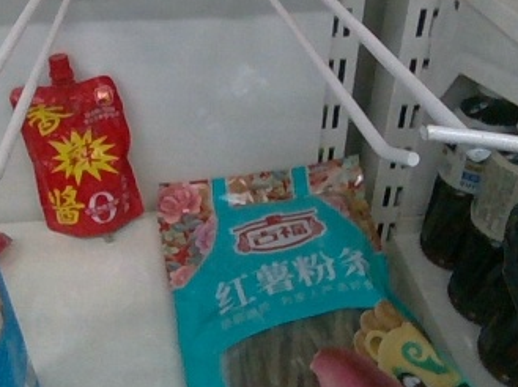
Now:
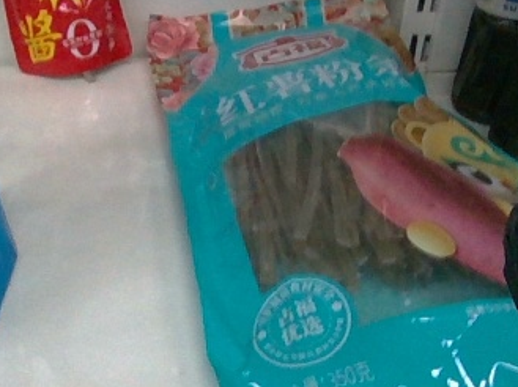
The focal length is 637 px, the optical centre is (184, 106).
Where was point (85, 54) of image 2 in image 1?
[104, 219]
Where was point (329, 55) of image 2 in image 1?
[309, 245]
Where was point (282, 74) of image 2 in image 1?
[270, 265]
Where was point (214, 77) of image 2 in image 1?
[214, 255]
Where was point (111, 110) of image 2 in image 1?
[126, 277]
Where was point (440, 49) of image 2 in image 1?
[410, 198]
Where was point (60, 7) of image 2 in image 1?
[83, 182]
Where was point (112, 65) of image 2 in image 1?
[127, 223]
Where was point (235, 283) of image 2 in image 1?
out of view
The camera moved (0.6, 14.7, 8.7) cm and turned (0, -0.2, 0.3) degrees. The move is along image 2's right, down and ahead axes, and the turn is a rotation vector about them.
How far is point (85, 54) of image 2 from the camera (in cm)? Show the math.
Match in image 1: (104, 219)
Lens distortion: small
Corrected for the turn = (104, 219) rotated by (0, 0.2, -0.3) degrees = (107, 219)
Disparity in y = 219 − 54 = 165 px
Pixels from centre = 219 − 106 = 113 px
Depth = (focal length × move down − pixels from centre × move ahead) ÷ disparity = (637 × 14.7 − 113 × 8.7) ÷ 165 = (9363.9 − 983.1) ÷ 165 = 8380.8 ÷ 165 = 50.8 cm
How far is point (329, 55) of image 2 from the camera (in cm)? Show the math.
Match in image 1: (309, 245)
Lens distortion: small
Corrected for the turn = (309, 245) rotated by (0, 0.2, -0.3) degrees = (312, 244)
Disparity in y = 244 − 55 = 189 px
Pixels from centre = 244 − 106 = 138 px
Depth = (focal length × move down − pixels from centre × move ahead) ÷ disparity = (637 × 14.7 − 138 × 8.7) ÷ 189 = (9363.9 − 1200.6) ÷ 189 = 8163.3 ÷ 189 = 43.2 cm
